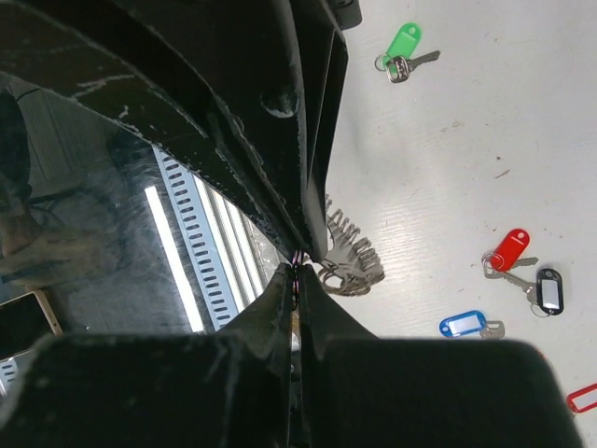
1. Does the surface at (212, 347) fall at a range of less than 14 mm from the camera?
No
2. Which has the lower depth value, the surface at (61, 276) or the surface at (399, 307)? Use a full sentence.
Comparing how far the surface at (61, 276) and the surface at (399, 307) are from the camera, the nearer is the surface at (399, 307).
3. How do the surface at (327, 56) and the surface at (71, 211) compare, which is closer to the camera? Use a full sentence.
Comparing how far the surface at (327, 56) and the surface at (71, 211) are from the camera, the nearer is the surface at (327, 56).
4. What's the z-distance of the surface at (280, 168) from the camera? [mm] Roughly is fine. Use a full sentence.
The camera sees the surface at (280, 168) at a depth of 95 mm.
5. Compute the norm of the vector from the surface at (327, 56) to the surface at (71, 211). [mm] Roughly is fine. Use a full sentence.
The real-world distance between the surface at (327, 56) and the surface at (71, 211) is approximately 474 mm.
